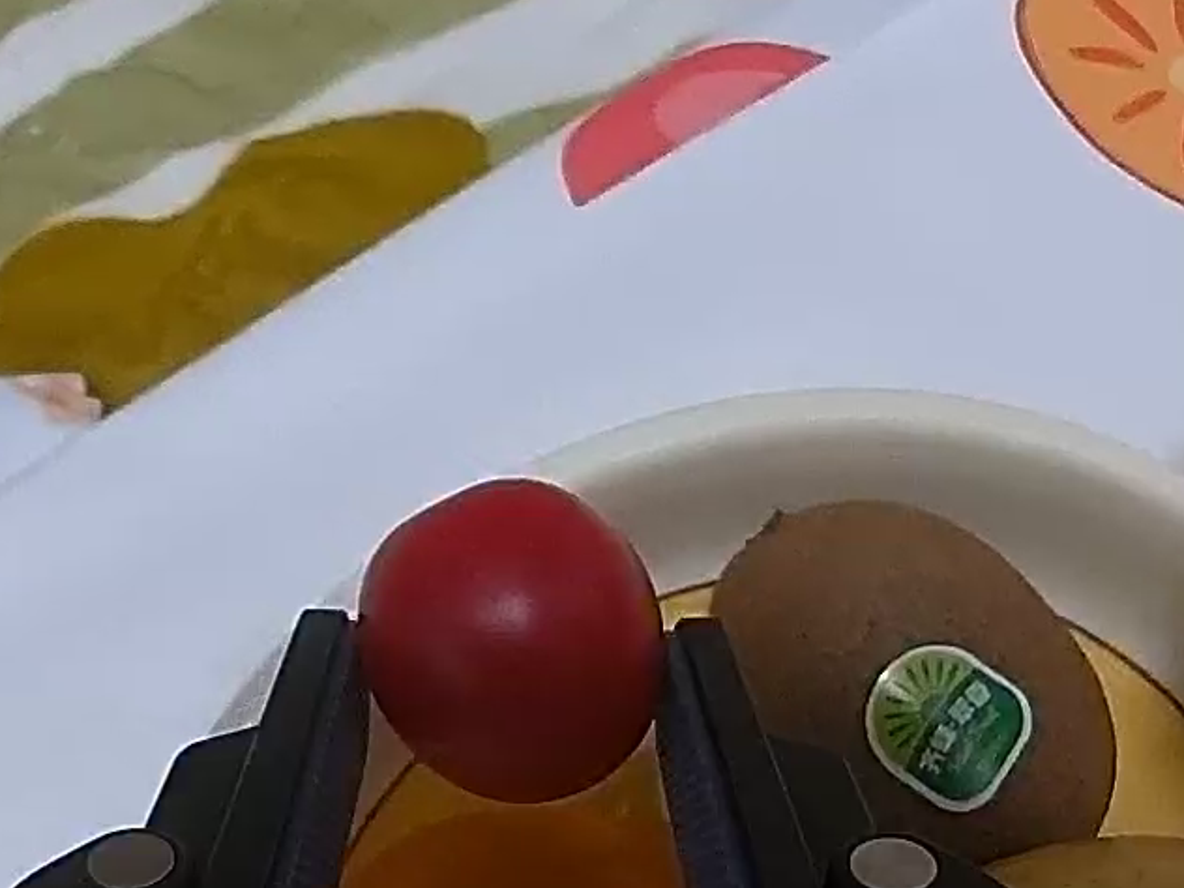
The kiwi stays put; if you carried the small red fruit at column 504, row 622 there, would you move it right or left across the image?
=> right
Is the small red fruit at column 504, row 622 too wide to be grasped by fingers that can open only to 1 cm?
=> Yes
